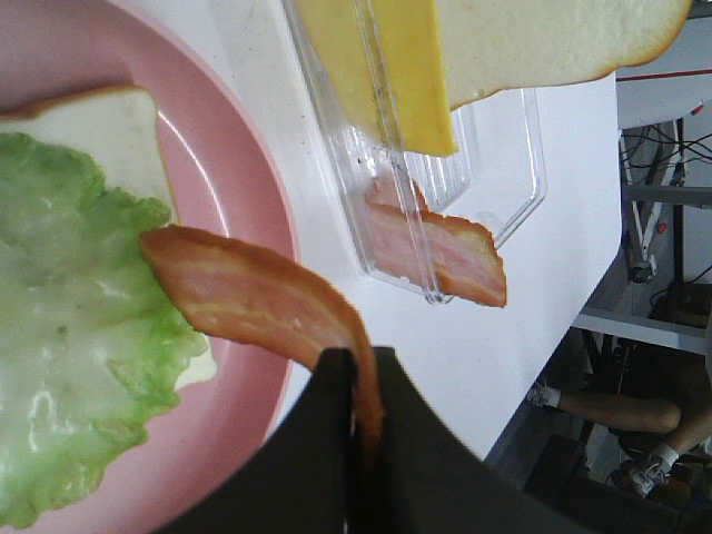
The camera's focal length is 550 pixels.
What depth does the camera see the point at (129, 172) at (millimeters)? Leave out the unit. 178
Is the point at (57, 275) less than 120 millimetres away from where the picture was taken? no
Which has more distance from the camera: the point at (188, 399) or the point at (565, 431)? point at (565, 431)
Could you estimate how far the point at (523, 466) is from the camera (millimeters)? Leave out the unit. 2268
